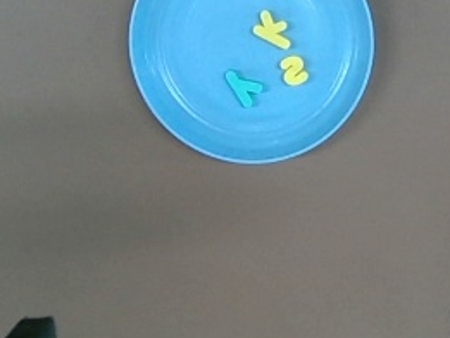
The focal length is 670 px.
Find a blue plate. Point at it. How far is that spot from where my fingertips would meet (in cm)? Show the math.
Where the fingertips would meet: pixel (258, 327), depth ≈ 16.4 cm
Blue plate: pixel (243, 97), depth ≈ 56.2 cm
Ahead = object depth - fingertip depth = 56.2 - 16.4 = 39.8 cm
Right of the fingertips ≈ -3.7 cm
Down from the fingertips ≈ -4.3 cm
Straight-line distance = √(ahead² + right² + down²) = √(39.8² + (-3.7)² + (-4.3)²) = 40.2 cm
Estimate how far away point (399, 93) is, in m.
0.570
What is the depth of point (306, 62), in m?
0.561
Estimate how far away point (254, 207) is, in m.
0.584
